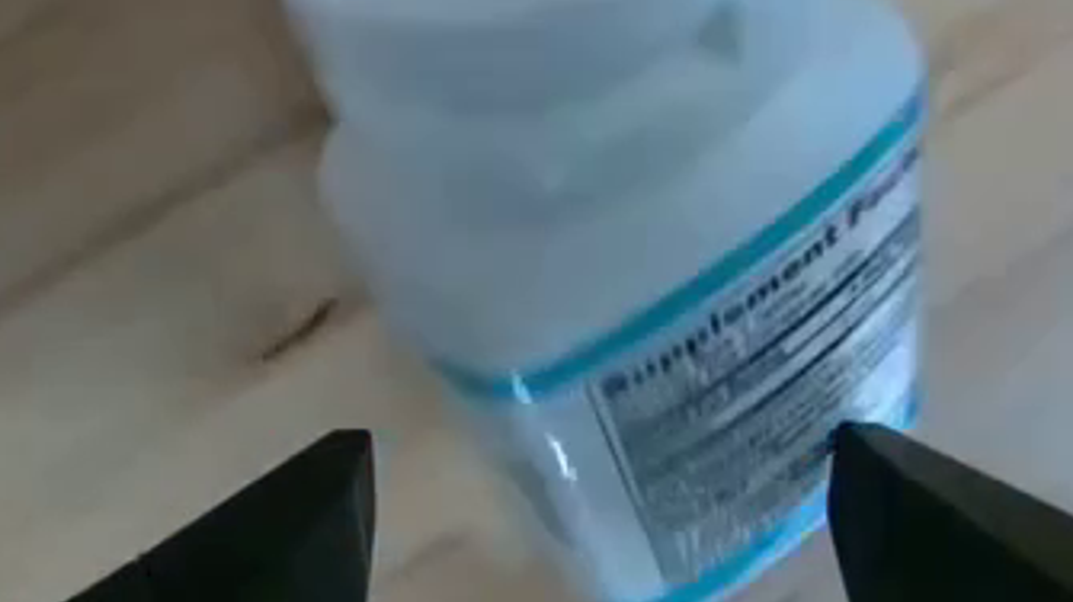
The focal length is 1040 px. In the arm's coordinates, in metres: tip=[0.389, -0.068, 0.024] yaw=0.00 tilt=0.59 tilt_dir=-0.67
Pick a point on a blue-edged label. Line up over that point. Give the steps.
Blue-edged label: at (757, 379)
Spot straight below the gripper: (602, 471)
Offset right in the picture: about 0.009 m
Offset up in the picture: about 0.019 m
Picture right, in the arm's axes = (cos(yaw), sin(yaw)) = (cos(0.00), sin(0.00)) = (1.000, 0.000)
Picture up, in the arm's axes = (-sin(yaw), cos(yaw)) = (0.000, 1.000)
Move = offset right * picture right + offset up * picture up = 0.009 * (1.000, 0.000) + 0.019 * (0.000, 1.000) = (0.009, 0.019) m
Goal = tip + move = (0.389, -0.068) + (0.009, 0.019) = (0.398, -0.049) m
Distance to move = sqrt(0.009^2 + 0.019^2) = 0.021 m
Lined up already (within 0.02 m)? 0.021 >= 0.02, so no
